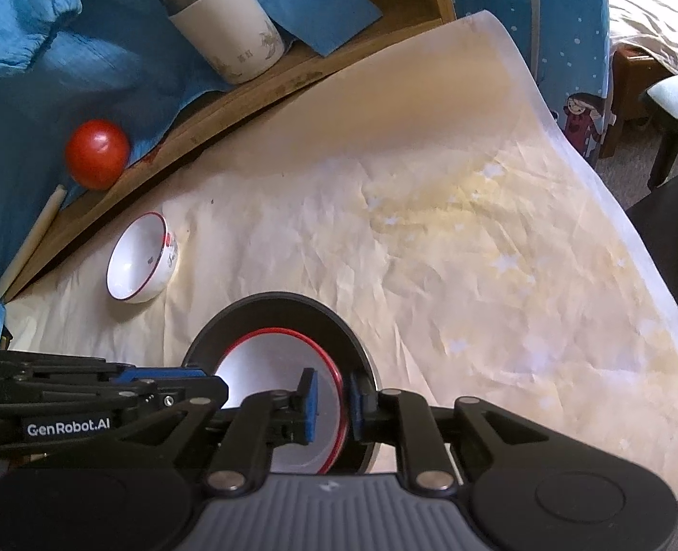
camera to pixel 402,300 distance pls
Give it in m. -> 0.208 metres
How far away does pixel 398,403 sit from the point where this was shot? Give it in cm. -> 9.2 centimetres
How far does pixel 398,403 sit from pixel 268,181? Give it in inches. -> 9.8 inches
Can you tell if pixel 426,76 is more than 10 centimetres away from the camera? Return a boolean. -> True
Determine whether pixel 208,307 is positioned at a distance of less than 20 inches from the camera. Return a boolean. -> True
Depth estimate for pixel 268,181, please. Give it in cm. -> 29.9 centimetres
